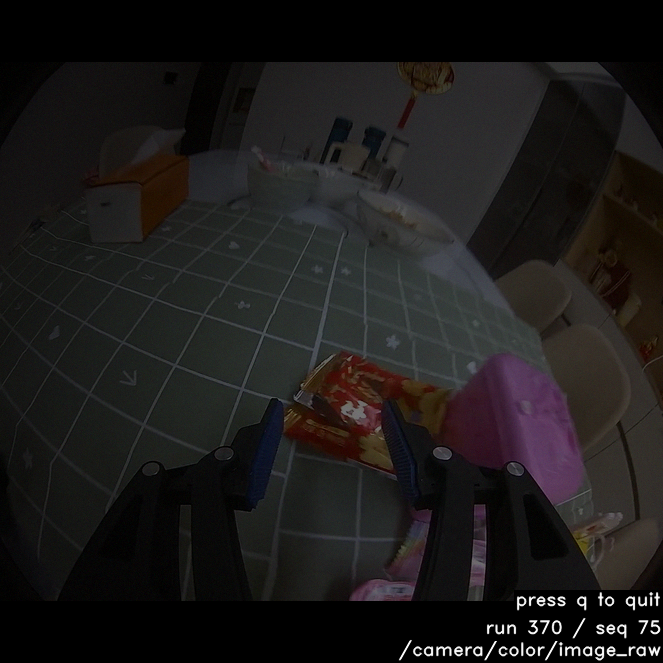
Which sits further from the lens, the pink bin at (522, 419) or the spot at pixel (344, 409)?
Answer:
spot at pixel (344, 409)
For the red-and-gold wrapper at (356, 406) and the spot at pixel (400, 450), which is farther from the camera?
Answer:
red-and-gold wrapper at (356, 406)
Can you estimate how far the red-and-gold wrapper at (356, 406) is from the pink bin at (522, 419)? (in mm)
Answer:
88
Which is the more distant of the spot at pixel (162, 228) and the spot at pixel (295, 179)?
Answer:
spot at pixel (295, 179)
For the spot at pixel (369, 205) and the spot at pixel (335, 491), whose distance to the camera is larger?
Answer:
spot at pixel (369, 205)
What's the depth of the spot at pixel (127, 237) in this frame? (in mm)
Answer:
203
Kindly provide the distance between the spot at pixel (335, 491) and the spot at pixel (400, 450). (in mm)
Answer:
66
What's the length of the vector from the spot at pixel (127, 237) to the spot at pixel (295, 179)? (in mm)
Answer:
235
